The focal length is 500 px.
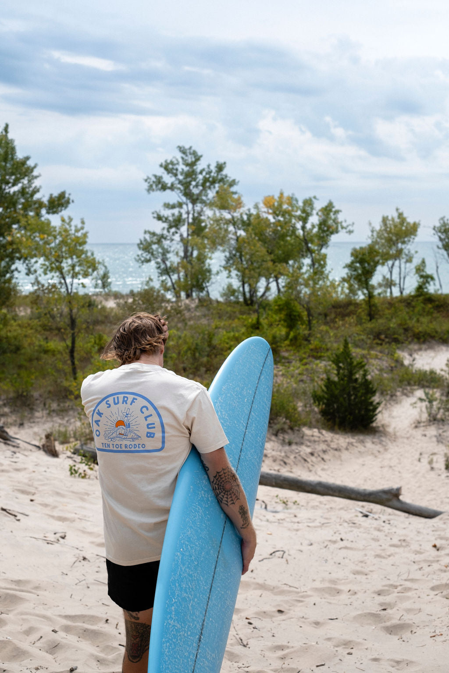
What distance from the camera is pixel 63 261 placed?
970 cm

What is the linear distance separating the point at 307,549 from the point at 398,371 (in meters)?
8.31

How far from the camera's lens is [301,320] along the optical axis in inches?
631

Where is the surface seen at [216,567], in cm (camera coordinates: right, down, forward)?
(-3, 99, 215)

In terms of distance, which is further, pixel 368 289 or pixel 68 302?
pixel 368 289

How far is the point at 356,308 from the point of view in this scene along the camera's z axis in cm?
1930

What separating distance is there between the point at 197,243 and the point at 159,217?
26.9 ft

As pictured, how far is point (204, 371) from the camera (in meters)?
11.4

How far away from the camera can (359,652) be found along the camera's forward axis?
3.15m

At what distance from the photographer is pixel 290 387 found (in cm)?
1050

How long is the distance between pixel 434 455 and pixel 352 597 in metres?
5.11

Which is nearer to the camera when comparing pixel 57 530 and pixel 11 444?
pixel 57 530

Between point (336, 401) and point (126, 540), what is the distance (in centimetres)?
836

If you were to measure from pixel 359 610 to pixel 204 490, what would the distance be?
2503mm

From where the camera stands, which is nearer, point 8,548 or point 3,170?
point 8,548

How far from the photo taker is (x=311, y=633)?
3.40 meters

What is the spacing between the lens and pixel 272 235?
2070 centimetres

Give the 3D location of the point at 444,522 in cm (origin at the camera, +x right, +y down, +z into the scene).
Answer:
(261, 220, 595)

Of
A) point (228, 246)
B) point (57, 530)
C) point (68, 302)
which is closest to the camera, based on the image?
point (57, 530)

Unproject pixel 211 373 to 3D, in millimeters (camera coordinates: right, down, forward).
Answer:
(-290, 829, 11234)

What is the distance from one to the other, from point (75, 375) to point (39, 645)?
8.00 meters

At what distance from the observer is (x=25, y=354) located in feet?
40.5

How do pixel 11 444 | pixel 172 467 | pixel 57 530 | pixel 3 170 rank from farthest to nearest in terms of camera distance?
pixel 3 170 → pixel 11 444 → pixel 57 530 → pixel 172 467
